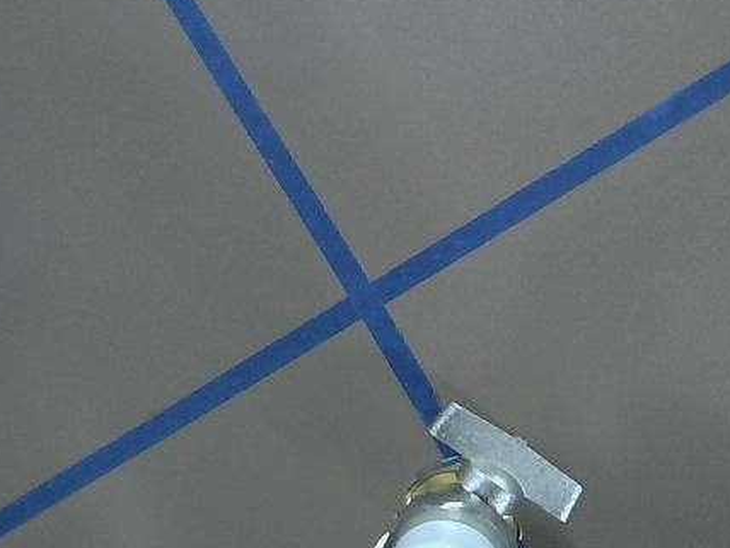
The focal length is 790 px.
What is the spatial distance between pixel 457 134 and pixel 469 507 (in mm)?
136

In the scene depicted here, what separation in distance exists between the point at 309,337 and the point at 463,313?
6.0 cm

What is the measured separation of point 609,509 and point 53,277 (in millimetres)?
235

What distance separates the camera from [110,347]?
1.049 feet

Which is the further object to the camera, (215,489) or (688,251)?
(215,489)

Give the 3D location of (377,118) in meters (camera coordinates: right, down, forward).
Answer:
(0.005, -0.059, 0.297)

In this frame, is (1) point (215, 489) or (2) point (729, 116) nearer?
(2) point (729, 116)

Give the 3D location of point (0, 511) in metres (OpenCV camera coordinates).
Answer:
(-0.151, 0.099, 0.331)

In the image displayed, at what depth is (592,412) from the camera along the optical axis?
0.285 meters

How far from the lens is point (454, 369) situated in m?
0.294

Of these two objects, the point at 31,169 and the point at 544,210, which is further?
the point at 31,169

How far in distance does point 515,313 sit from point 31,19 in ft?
0.746

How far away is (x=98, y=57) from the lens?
31.8 centimetres

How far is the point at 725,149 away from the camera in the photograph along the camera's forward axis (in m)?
0.274

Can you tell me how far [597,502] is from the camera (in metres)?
0.285

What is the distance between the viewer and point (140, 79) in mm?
315

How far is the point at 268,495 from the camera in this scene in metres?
0.309

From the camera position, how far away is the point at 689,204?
0.908 feet

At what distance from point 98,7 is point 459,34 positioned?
0.146 metres

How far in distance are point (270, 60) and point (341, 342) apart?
0.112m

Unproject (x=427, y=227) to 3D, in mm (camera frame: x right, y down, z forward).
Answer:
(23, -17, 295)
